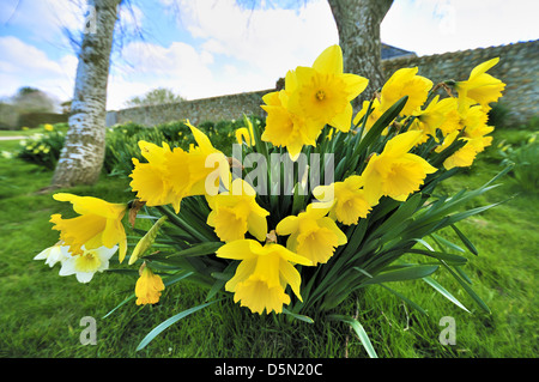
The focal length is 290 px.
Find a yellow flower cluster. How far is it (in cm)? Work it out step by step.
Pixel: (295, 132)
Endpoints: (40, 258), (503, 85)
Span in the image = √((503 − 40)² + (258 − 85)²) = 494 px
Actual span ≈ 50.6 cm
Distance from the camera = focal length × actual span ÷ span in the image = 290 × 50.6 ÷ 494 = 29.7 cm
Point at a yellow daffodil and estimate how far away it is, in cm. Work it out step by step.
Pixel: (179, 171)
Endpoints: (131, 183), (225, 159)
Span in the image = √((225 − 131)² + (183 − 159)²) = 97 px
Actual span ≈ 9.4 cm
Distance from the camera = focal length × actual span ÷ span in the image = 290 × 9.4 ÷ 97 = 28.1 cm
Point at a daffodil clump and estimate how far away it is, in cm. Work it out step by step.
Pixel: (298, 196)
Endpoints: (36, 258), (489, 139)
Span in the image = √((489 − 36)² + (258 − 139)²) = 468 px
Actual span ≈ 55.5 cm
Distance from the camera = focal length × actual span ÷ span in the image = 290 × 55.5 ÷ 468 = 34.4 cm
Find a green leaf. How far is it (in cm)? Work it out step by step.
Pixel: (169, 323)
Endpoints: (137, 346), (216, 299)
Span in the image = √((216 − 137)² + (346 − 299)²) = 92 px
Actual span ≈ 12.4 cm
Distance from the camera = focal length × actual span ÷ span in the image = 290 × 12.4 ÷ 92 = 39.1 cm
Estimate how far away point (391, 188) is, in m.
0.30
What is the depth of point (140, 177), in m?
0.28
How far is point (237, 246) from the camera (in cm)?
28.3
